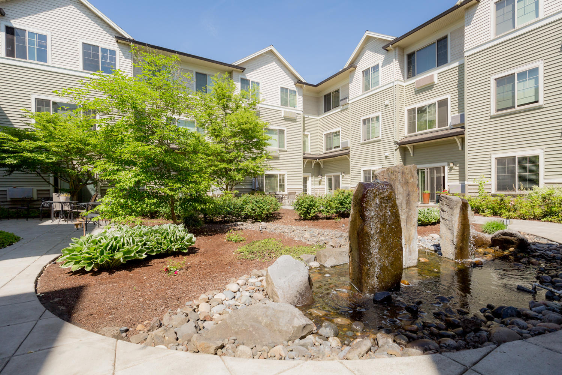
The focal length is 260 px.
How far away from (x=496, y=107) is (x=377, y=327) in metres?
14.1

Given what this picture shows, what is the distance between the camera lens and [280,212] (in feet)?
44.5

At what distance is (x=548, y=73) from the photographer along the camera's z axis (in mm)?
10867

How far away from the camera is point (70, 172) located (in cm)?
1224

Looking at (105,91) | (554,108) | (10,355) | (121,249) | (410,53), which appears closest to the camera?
(10,355)

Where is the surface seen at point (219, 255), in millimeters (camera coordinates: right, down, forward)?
(-1368, 1527, 5797)

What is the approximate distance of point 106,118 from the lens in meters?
6.43

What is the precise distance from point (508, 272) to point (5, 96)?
20.7 meters

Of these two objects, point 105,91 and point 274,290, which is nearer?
point 274,290

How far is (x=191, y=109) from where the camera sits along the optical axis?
7.70m

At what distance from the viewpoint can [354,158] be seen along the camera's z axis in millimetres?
19812

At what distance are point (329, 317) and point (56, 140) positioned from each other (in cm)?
1389

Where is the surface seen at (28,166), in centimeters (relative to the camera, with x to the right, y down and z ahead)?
(-1145, -94, 1177)

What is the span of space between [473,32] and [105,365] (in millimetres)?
18142

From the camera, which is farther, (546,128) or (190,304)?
(546,128)

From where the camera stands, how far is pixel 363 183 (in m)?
4.49

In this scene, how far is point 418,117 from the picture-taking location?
16500mm

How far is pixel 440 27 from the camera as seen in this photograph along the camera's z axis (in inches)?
588

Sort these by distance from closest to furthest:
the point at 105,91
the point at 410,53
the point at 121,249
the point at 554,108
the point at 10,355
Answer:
the point at 10,355 < the point at 121,249 < the point at 105,91 < the point at 554,108 < the point at 410,53

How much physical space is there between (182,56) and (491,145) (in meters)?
18.1

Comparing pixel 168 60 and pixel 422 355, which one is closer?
pixel 422 355

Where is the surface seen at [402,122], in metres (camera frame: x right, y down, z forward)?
(8.04, -4.31, 17.12)

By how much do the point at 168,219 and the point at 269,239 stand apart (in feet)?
16.6
